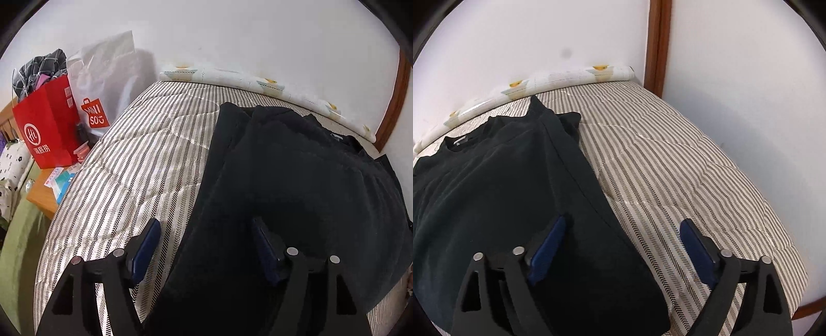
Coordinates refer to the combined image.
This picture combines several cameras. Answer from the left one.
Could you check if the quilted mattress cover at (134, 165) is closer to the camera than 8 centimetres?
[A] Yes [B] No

[B] No

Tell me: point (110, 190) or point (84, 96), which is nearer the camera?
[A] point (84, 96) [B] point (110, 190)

[B] point (110, 190)

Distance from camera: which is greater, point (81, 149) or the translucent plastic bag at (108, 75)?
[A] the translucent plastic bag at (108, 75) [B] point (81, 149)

[B] point (81, 149)

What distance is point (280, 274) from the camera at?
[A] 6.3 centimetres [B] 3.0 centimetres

[A] 6.3 centimetres

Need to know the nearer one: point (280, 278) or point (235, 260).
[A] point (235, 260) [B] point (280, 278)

[B] point (280, 278)

